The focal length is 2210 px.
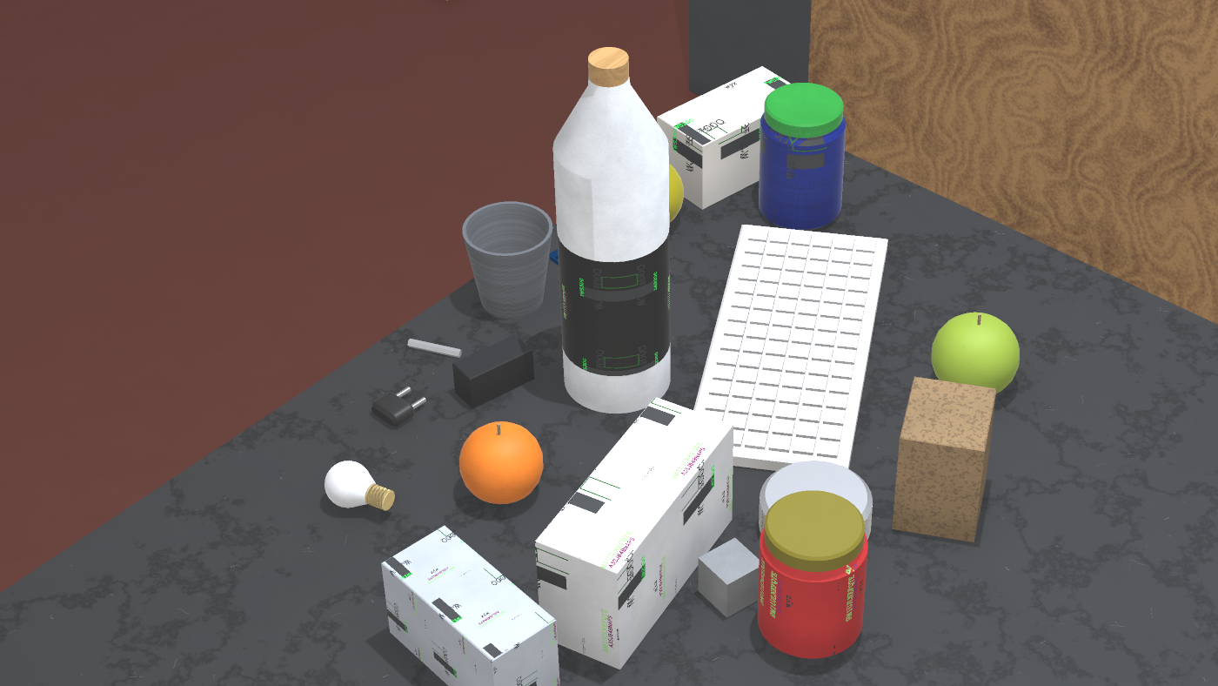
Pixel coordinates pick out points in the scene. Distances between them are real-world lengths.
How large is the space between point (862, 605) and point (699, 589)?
0.128 m

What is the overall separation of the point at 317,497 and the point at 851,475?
1.362ft

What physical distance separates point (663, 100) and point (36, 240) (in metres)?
0.983

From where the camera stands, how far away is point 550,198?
10.750ft

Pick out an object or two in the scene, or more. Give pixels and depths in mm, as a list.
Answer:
- block [729,577]: 1597 mm

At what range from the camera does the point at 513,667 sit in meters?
1.511

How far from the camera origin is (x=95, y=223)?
10.678ft

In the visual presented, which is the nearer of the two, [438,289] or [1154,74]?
[1154,74]

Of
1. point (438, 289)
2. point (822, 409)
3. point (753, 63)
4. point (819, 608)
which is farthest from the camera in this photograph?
point (753, 63)

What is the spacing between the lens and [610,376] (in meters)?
1.765

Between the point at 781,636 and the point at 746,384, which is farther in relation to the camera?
the point at 746,384

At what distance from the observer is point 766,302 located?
186.9cm

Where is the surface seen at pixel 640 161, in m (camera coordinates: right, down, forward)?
(0.024, -0.135, 1.644)

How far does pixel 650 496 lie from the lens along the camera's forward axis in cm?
157.1

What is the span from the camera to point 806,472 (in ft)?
5.512

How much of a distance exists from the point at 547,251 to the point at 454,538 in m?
0.357

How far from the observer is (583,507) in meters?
1.564

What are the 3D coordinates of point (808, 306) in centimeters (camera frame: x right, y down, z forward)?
(16.9, -3.0, 186.3)
